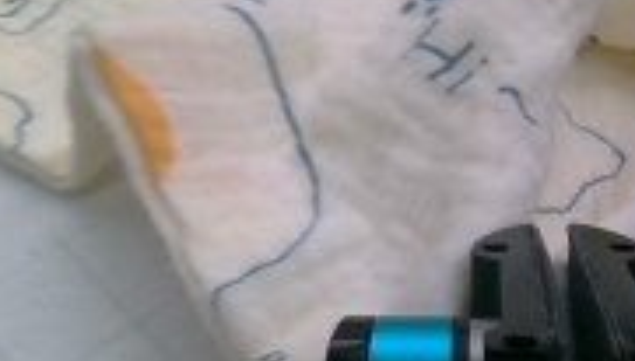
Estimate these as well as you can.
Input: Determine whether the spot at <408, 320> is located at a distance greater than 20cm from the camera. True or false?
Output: False
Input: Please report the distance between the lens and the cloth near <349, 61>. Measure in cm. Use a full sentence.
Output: The depth of the cloth near <349, 61> is 14.8cm.
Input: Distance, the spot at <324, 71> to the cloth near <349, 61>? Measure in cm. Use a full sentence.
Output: The spot at <324, 71> and the cloth near <349, 61> are 0.5cm apart.
